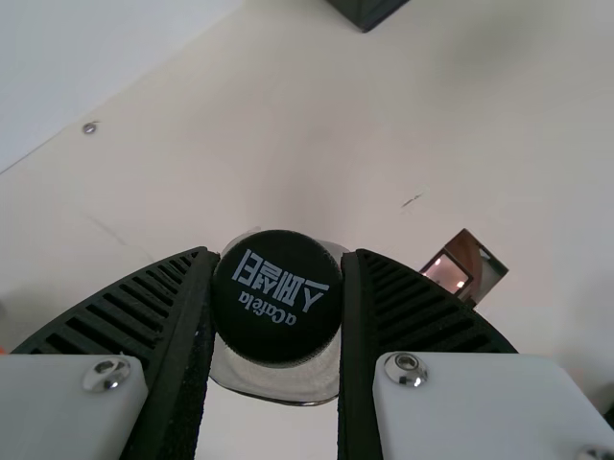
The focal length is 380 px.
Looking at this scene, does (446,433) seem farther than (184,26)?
No

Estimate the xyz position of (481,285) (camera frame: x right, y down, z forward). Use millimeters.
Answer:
(169, 59, 362)

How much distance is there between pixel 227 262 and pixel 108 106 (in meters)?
0.399

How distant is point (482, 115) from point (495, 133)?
0.026 m

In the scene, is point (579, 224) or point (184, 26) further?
point (184, 26)

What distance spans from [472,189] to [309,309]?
34.0 centimetres

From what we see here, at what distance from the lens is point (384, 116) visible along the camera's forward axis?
16.37 inches

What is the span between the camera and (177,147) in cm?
40.7

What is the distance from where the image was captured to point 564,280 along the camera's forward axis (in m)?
0.363

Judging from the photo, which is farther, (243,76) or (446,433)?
(243,76)

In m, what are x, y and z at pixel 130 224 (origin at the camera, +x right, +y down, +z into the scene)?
(-0.181, 0.001, 0.383)

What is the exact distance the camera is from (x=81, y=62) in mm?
370

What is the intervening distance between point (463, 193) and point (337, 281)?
32.5 cm

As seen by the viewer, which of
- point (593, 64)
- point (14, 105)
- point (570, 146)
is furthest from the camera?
point (593, 64)

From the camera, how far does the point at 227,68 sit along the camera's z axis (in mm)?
436

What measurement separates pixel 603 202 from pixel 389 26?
1.013 ft

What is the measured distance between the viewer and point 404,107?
0.419 meters

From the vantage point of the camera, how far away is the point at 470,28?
0.449m

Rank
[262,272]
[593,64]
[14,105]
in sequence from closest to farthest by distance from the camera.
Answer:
[262,272], [14,105], [593,64]

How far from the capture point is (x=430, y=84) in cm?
42.7

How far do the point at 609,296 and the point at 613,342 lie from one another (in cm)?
4.3

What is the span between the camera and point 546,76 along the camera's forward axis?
42.9 cm

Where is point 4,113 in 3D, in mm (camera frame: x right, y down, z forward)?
(-288, -105, 352)
